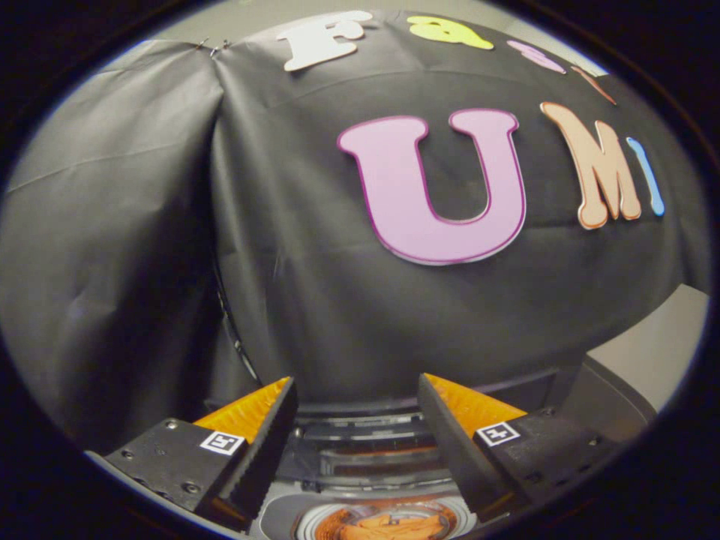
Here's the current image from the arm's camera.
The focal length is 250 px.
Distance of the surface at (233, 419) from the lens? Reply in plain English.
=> Roughly 3.2 inches.
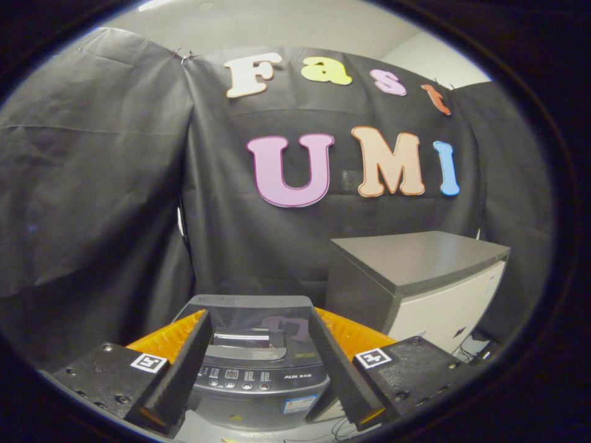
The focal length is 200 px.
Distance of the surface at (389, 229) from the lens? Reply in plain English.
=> Roughly 24.9 inches.
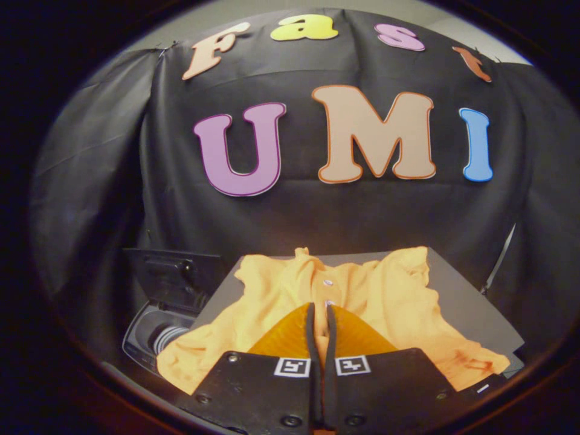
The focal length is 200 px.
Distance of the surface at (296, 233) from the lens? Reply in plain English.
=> Roughly 22.8 inches.
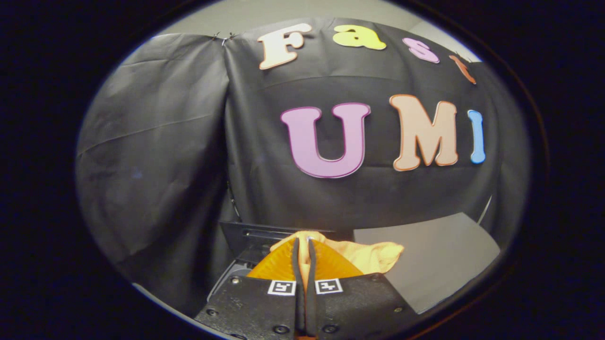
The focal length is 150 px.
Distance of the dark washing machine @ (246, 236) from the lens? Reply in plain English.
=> Roughly 15.3 inches.
